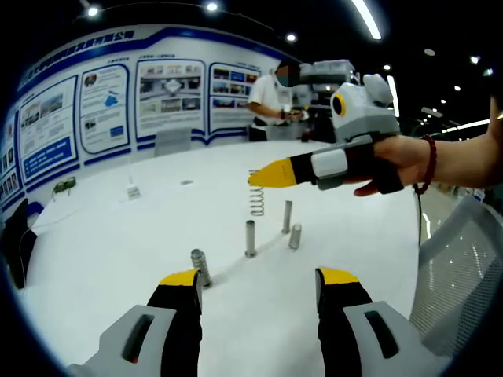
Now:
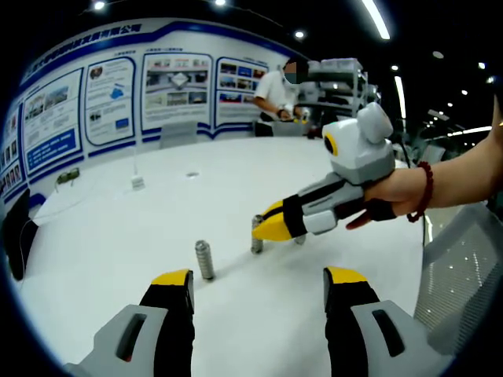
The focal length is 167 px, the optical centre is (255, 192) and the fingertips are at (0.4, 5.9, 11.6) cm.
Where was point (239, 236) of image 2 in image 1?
[233, 242]
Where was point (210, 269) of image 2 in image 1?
[206, 276]
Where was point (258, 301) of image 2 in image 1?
[254, 304]
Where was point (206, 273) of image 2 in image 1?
[202, 280]
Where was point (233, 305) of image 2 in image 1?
[231, 309]
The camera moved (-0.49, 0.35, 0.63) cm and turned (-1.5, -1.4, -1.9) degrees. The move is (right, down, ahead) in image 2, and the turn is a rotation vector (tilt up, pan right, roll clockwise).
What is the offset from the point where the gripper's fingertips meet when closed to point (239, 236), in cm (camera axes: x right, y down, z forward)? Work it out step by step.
In image 1: (233, 242)
Lens distortion: small
With the camera's turn undone = (233, 242) rotated by (1.5, 1.4, 1.9) degrees = (236, 236)
Parallax in x = 236 - 239 = -3 px, too small to triangulate
Estimated depth ~ 25.3 cm
Right of the camera = (x - centre x) * depth / focal length = (239 - 255) * 25.3 / 167 = -2.4 cm
Down from the camera = (y - centre y) * depth / focal length = (236 - 192) * 25.3 / 167 = 6.7 cm
Offset = (right, down, depth) - fingertips = (-2.4, 6.7, 25.3) - (0.4, 5.9, 11.6) = (-2.8, 0.8, 13.7) cm
Is that point where the fingertips would close? no
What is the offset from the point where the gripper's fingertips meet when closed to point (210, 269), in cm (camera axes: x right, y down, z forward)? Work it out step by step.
In image 1: (206, 276)
Lens distortion: too large to triangulate
Estimated depth ~ 16.9 cm
Right of the camera ~ -5.1 cm
Down from the camera ~ 8.6 cm
Offset = (right, down, depth) - fingertips = (-5.1, 8.6, 16.9) - (0.4, 5.9, 11.6) = (-5.5, 2.7, 5.3) cm
Is that point where the fingertips would close? no
